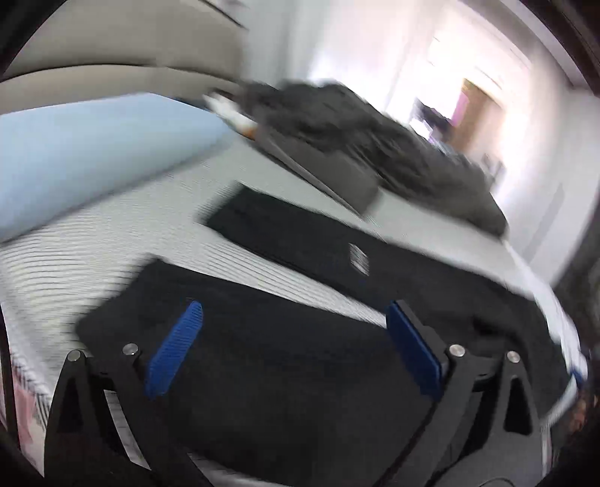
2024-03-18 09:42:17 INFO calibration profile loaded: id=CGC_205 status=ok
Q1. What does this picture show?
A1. A two-fingered gripper with blue pads is held over a bed that has a black garment or cloth spread out on it.

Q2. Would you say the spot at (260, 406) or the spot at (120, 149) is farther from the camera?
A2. The spot at (120, 149)

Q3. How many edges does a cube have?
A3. A cube has 12 edges.

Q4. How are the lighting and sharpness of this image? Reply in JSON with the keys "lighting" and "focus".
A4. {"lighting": "bright and overexposed in the background, with dark fabric in the foreground", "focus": "blurry in much of the scene, with the gripper fairly sharp"}

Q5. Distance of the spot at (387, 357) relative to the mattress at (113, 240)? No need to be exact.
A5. 375 millimetres

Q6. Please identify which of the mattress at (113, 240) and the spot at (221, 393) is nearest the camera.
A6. The spot at (221, 393)

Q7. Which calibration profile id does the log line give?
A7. CGC_205

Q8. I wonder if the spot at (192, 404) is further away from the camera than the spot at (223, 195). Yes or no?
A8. No

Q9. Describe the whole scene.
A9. A gripper reaches in from the bottom of a wide-angle view of a bed with a padded headboard. Black fabric is laid out on the pale bed, with a light blue pillow-like item on the left and a dark grey crumpled heap further back. Bright light comes in from the far side of the room.

